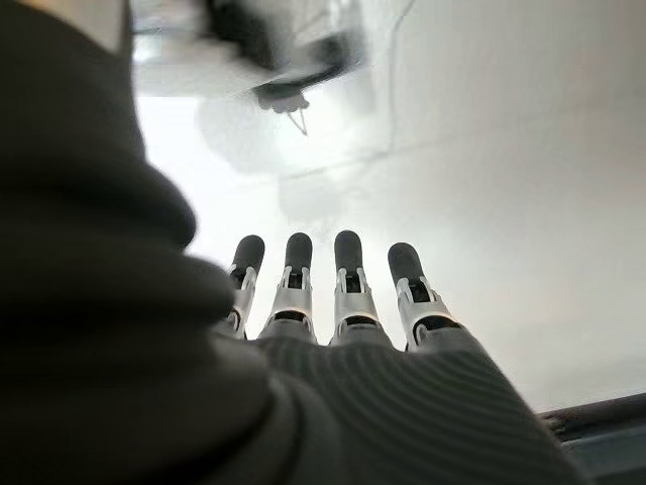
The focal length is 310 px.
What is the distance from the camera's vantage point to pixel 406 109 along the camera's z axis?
290 millimetres

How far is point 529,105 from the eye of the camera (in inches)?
11.53

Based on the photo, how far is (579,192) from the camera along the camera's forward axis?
318 mm

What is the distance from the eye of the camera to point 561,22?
27.0cm

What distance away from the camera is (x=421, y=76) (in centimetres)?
28.2

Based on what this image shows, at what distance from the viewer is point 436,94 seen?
28.7 centimetres

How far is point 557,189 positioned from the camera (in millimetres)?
316
